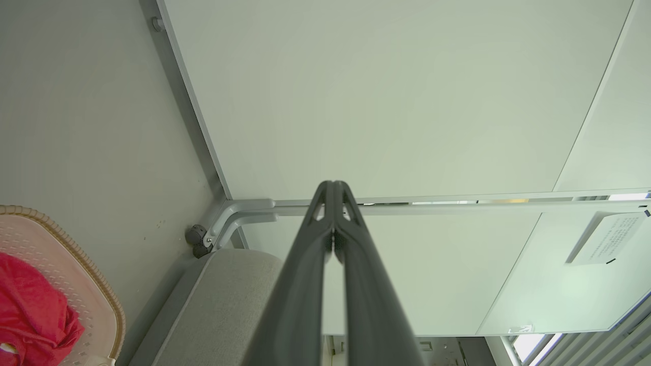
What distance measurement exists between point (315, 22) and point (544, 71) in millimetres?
658

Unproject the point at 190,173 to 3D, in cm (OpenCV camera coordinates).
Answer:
(-47.5, -7.3, 86.4)

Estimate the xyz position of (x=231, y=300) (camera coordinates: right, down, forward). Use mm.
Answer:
(-245, 274, 636)

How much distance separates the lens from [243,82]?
2.403 ft

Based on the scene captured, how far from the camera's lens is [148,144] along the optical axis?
0.685m

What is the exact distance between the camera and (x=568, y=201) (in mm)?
904

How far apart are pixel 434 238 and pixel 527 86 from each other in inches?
24.24

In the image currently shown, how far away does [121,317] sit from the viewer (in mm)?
406

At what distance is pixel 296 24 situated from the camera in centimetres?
64.5

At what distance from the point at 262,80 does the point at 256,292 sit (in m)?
0.603

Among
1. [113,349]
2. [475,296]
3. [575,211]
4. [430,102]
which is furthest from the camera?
[475,296]

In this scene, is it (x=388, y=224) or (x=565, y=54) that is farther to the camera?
(x=388, y=224)

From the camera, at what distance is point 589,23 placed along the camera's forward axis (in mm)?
597

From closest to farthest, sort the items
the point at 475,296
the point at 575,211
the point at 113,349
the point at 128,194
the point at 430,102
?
the point at 113,349 < the point at 128,194 < the point at 430,102 < the point at 575,211 < the point at 475,296

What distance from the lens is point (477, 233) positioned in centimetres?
100.6

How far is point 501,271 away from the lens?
112.7 cm

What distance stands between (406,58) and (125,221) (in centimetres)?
84.9

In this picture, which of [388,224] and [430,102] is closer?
[430,102]

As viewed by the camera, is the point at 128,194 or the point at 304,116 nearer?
the point at 128,194

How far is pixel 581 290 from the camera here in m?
1.193

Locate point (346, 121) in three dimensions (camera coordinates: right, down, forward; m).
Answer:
(0.064, -0.230, 0.793)

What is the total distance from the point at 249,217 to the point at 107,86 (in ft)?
2.017

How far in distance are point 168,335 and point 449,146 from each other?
3.143 ft
